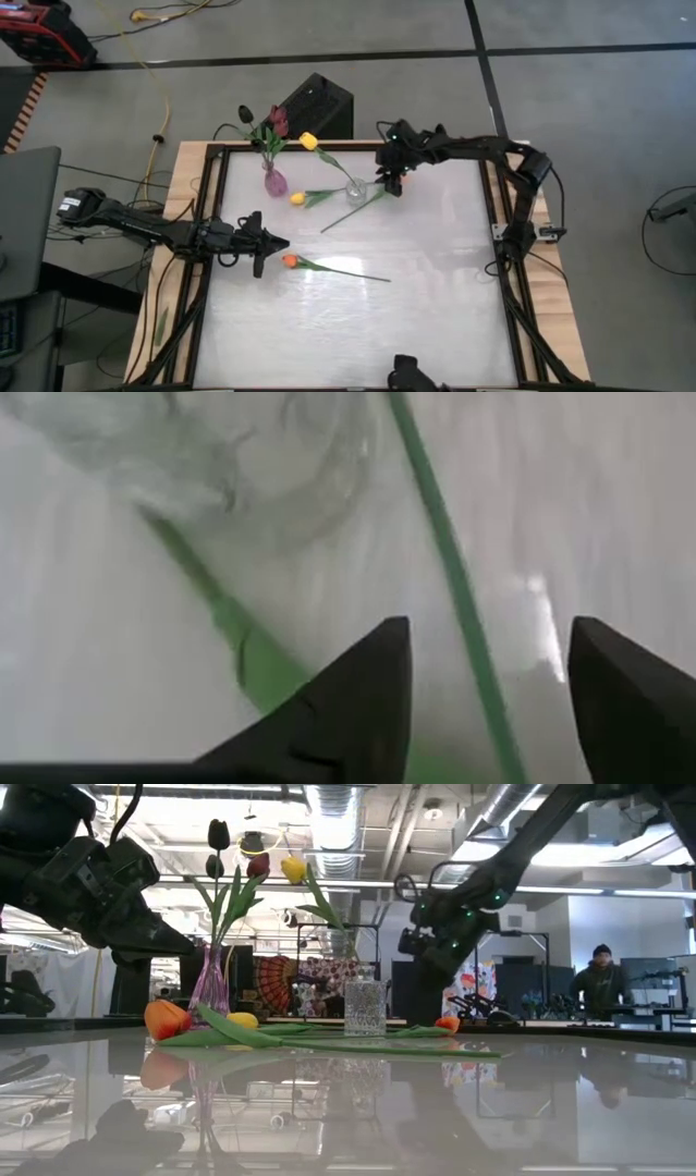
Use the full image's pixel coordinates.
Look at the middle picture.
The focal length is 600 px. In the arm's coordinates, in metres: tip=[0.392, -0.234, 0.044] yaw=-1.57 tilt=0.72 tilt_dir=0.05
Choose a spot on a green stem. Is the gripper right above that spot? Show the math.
Green stem: pixel (438, 525)
Where the gripper would land: (487, 678)
Error right in the picture ~ -0.012 m
Error up in the picture ~ 0.039 m
Picture right, in the arm's axes = (cos(yaw), sin(yaw)) = (cos(-1.57), sin(-1.57)) = (0.001, -1.000)
Picture up, in the arm's axes = (-sin(yaw), cos(yaw)) = (1.000, 0.001)
Move = error right * picture right + error up * picture up = -0.012 * (0.001, -1.000) + 0.039 * (1.000, 0.001) = (0.039, 0.012) m
Goal = tip + move = (0.392, -0.234) + (0.039, 0.012) = (0.431, -0.222) m
Distance to move = sqrt(0.039**2 + 0.012**2) = 0.041 m
Lined up (within 0.02 m)? 0.041 >= 0.02, so no
